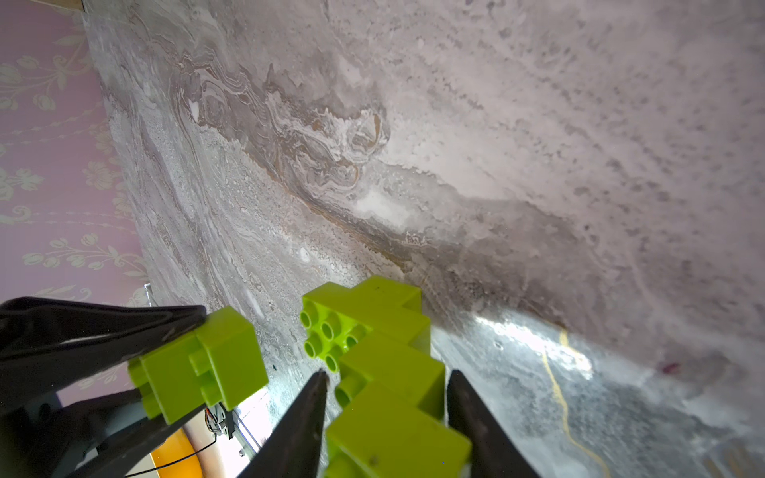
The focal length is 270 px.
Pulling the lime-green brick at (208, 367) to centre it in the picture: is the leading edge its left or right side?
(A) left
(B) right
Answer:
B
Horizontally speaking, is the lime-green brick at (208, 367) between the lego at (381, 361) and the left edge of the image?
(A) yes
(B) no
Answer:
A
